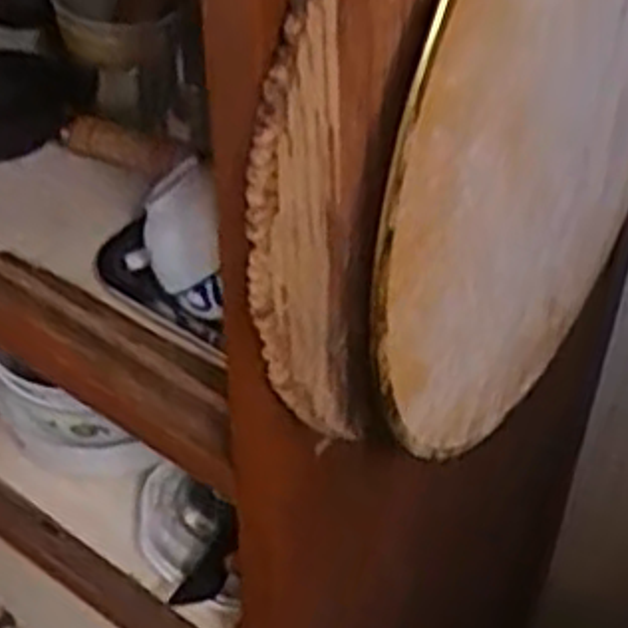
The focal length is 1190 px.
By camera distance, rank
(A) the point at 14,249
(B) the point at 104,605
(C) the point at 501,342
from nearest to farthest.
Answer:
(C) the point at 501,342, (A) the point at 14,249, (B) the point at 104,605

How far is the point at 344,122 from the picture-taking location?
498 mm

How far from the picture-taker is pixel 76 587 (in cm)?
94.1

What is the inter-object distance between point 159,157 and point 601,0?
0.306 metres

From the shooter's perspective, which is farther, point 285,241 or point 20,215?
point 20,215

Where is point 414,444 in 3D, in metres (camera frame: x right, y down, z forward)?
(0.052, 0.068, 0.617)

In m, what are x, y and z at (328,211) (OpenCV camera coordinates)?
(0.006, -0.044, 0.516)

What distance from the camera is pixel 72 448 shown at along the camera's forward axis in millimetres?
944

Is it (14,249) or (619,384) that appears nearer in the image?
(14,249)

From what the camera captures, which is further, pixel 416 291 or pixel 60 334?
pixel 60 334

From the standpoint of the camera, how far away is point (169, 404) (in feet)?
2.294

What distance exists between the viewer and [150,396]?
704mm

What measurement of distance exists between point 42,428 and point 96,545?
0.340ft

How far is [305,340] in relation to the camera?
0.558 m

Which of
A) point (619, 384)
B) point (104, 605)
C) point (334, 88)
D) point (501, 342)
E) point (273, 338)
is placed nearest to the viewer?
point (334, 88)

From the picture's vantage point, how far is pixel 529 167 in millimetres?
591

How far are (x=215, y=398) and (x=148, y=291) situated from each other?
0.266 feet

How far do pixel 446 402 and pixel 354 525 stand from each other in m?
0.208

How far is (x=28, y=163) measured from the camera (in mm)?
837

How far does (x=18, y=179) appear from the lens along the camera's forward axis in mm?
842

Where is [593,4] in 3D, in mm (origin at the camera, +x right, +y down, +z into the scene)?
(139, -153, 591)

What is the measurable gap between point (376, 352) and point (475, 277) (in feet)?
0.275

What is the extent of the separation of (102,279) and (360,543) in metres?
0.269
